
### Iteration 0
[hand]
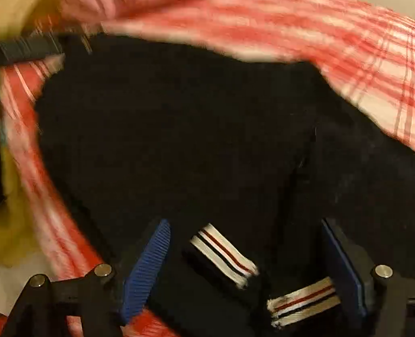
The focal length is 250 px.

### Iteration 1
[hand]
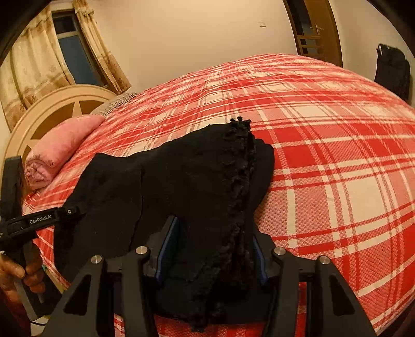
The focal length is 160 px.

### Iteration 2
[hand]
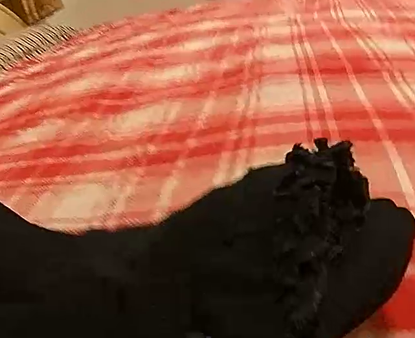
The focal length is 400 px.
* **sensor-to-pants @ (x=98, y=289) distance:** 17.9 cm.
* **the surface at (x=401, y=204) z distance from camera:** 22.1 cm.
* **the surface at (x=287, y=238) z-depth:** 14.2 cm.
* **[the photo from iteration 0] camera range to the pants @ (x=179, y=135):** 18.2 cm.
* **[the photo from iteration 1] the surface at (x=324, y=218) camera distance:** 10.3 cm.
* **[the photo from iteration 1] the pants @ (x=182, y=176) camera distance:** 13.1 cm.
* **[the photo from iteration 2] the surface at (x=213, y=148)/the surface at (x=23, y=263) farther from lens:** The surface at (x=213, y=148).
